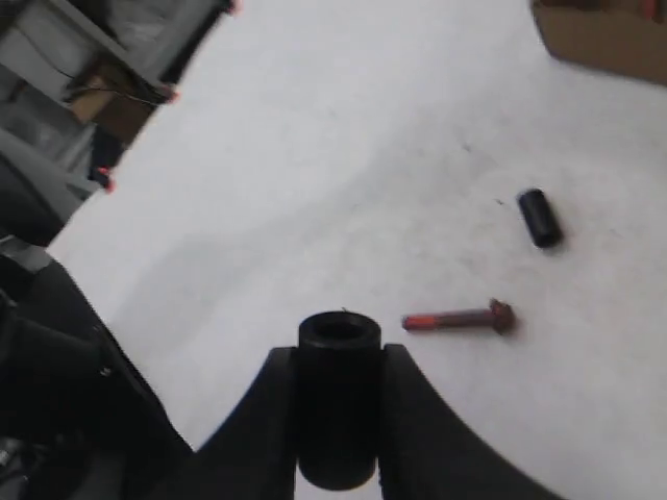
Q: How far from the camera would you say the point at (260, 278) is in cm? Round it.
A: 43cm.
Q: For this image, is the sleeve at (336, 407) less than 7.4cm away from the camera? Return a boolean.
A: False
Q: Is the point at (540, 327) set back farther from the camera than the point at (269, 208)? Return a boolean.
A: False
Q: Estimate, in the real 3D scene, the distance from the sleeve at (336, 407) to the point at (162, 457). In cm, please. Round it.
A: 35cm.
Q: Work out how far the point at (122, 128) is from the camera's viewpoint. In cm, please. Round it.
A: 241cm.
